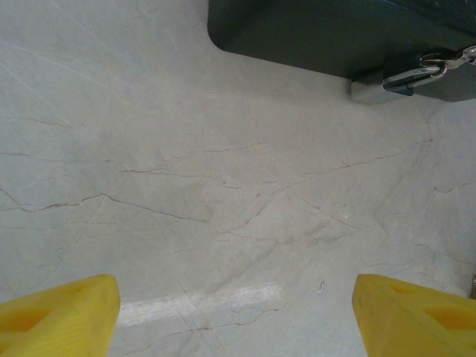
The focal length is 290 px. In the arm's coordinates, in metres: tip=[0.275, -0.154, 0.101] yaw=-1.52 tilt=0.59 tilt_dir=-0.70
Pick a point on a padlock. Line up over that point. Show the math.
Padlock: at (408, 74)
Where the gripper would land: (174, 236)
Error right in the picture ≈ 0.127 m
Error up in the picture ≈ 0.094 m
Picture right, in the arm's axes = (cos(yaw), sin(yaw)) = (cos(-1.52), sin(-1.52)) = (0.051, -0.999)
Picture up, in the arm's axes = (-sin(yaw), cos(yaw)) = (0.999, 0.051)
Move = error right × picture right + error up × picture up = 0.127 × (0.051, -0.999) + 0.094 × (0.999, 0.051) = (0.100, -0.122) m
New position = tip + move = (0.275, -0.154) + (0.100, -0.122) = (0.375, -0.276) m
Length of the move = √(0.100² + (-0.122)²) = 0.158 m
Lined up already (within 0.02 m)? 0.158 ≥ 0.02, so no
